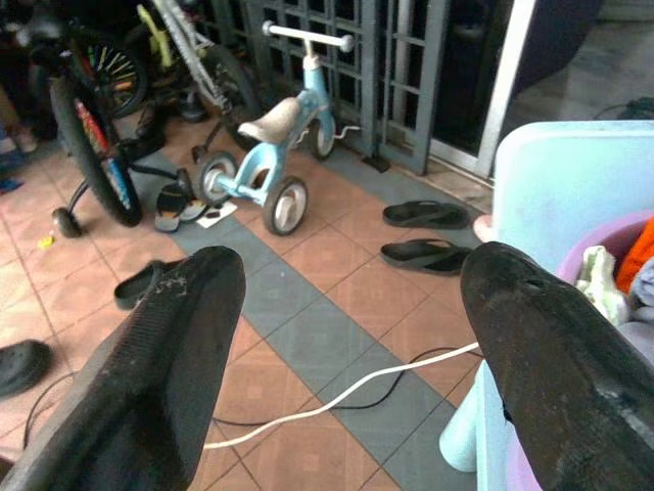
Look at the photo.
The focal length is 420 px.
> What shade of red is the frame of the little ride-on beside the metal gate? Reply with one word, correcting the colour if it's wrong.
Blue
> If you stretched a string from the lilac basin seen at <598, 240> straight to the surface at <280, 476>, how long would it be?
Somewhere around 27.4 inches.
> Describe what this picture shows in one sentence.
Two dark gripper fingers reach over a tiled floor with cables and scattered footwear, with bikes and a small ride-on by a metal gate and a basin of fabric on a light blue surface at the right.
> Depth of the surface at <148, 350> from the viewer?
Roughly 2.4 inches from the viewpoint.
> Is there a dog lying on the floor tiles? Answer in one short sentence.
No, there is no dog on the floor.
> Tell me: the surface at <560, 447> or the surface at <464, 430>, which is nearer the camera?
The surface at <560, 447> sits closer.
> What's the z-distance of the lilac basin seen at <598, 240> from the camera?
Maybe 12.4 inches.
